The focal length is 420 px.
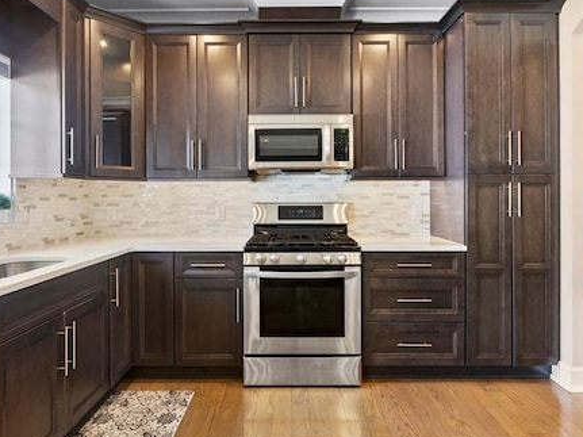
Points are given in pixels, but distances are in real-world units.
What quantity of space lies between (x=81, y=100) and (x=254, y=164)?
1.20m

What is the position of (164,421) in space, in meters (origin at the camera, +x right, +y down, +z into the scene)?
(-0.70, 1.12, 2.36)

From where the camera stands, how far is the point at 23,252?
8.39 ft

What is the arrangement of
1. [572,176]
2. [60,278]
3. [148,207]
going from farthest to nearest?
[148,207]
[572,176]
[60,278]

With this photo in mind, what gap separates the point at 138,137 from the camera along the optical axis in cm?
308

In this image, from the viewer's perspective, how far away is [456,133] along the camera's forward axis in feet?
9.52

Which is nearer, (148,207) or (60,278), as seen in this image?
(60,278)

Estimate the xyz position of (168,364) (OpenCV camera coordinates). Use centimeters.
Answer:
(-83, 98, 286)

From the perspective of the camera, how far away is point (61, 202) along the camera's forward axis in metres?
3.00

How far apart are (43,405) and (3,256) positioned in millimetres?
988

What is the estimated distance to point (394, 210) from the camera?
344cm

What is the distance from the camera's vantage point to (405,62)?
3094 millimetres

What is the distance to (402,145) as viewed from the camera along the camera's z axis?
10.2 ft

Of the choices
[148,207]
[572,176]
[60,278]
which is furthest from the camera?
[148,207]

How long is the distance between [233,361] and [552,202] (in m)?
2.37

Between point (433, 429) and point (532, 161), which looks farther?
point (532, 161)

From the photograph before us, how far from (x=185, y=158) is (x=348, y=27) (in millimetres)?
1545

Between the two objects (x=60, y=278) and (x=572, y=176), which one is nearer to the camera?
(x=60, y=278)

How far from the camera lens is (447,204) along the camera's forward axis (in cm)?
310

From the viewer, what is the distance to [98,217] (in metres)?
3.39

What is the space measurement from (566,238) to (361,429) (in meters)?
1.79

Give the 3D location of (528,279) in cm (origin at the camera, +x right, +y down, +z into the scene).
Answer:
(156, 40, 279)

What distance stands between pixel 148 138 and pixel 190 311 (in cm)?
132
